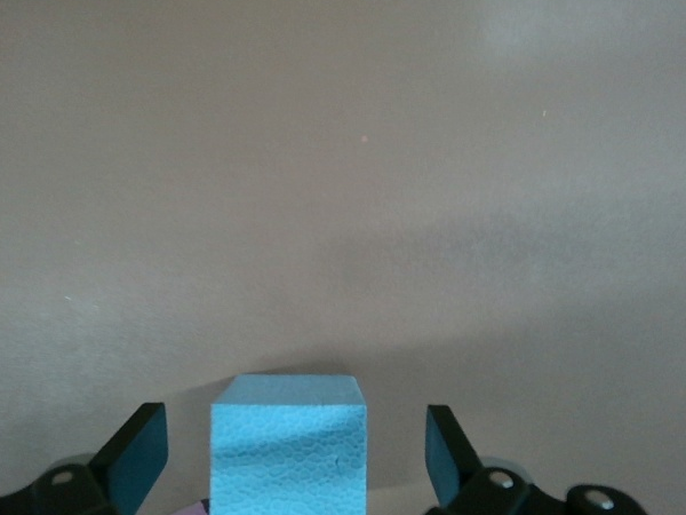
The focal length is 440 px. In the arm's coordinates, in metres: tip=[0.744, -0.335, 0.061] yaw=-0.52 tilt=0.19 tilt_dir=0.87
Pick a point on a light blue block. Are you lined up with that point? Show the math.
Light blue block: at (287, 450)
Where the gripper would land: (296, 428)
Gap right in the picture ≈ -0.003 m
Gap up in the picture ≈ -0.007 m
Picture right, in the arm's axes = (cos(yaw), sin(yaw)) = (cos(-0.52), sin(-0.52)) = (0.868, -0.497)
Picture up, in the arm's axes = (-sin(yaw), cos(yaw)) = (0.497, 0.868)
Move = gap right × picture right + gap up × picture up = -0.003 × (0.868, -0.497) + (-0.007) × (0.497, 0.868) = (-0.006, -0.005) m
Goal = tip + move = (0.744, -0.335) + (-0.006, -0.005) = (0.738, -0.340) m
Length of the move = √((-0.006)² + (-0.005)²) = 0.008 m
Lined up (within 0.02 m)? 0.008 < 0.02, so yes
